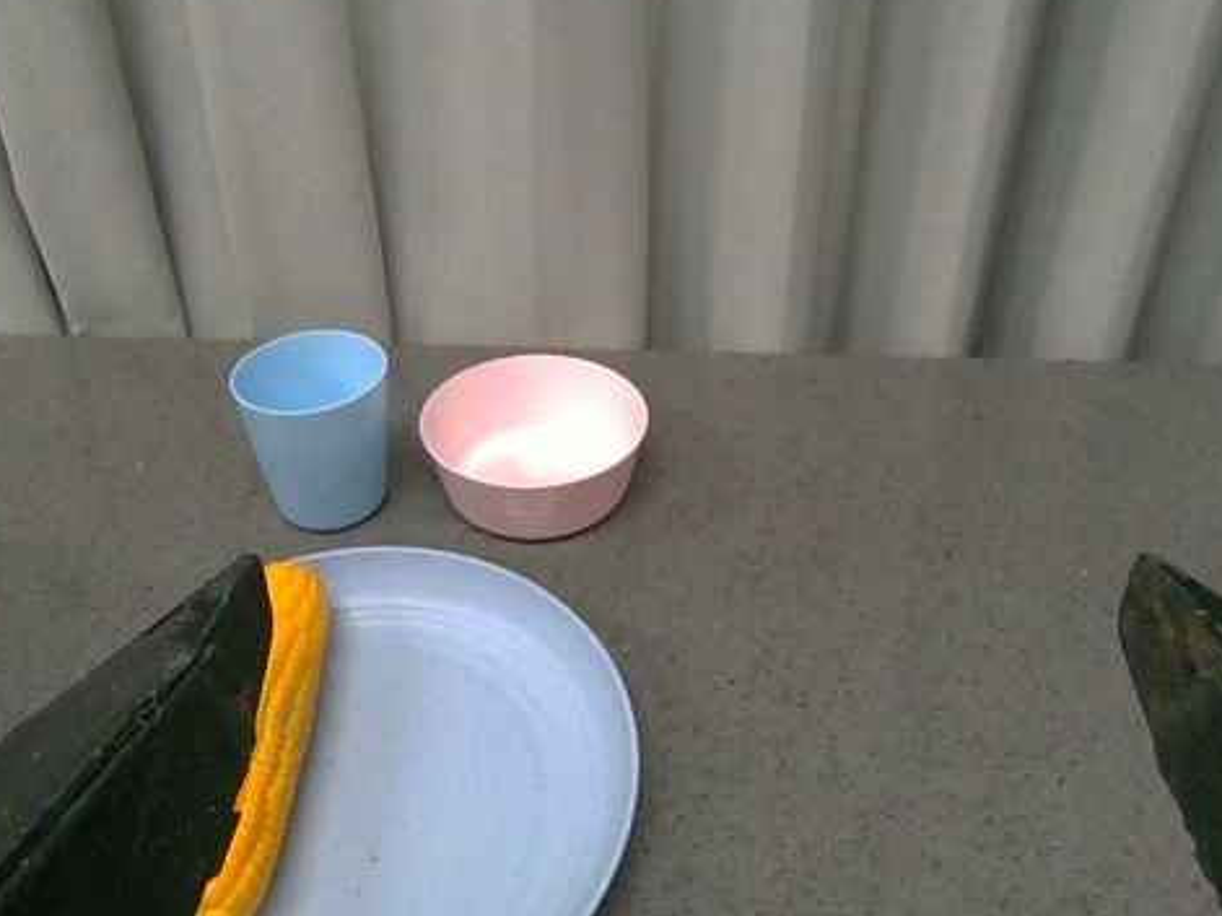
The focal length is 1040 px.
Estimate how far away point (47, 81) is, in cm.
59.7
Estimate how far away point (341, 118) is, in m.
0.62
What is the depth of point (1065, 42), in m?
0.61
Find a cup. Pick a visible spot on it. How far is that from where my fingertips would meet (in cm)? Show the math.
Where the fingertips would meet: at (671, 582), depth ≈ 10.0 cm
Cup: at (333, 460), depth ≈ 50.5 cm
Forward = object depth − fingertip depth = 50.5 − 10.0 = 40.5 cm
Right of the fingertips ≈ -13.3 cm
Down from the fingertips ≈ 3.2 cm
Straight-line distance = √(forward² + right² + down²) = √(40.5² + (-13.3)² + 3.2²) = 42.7 cm
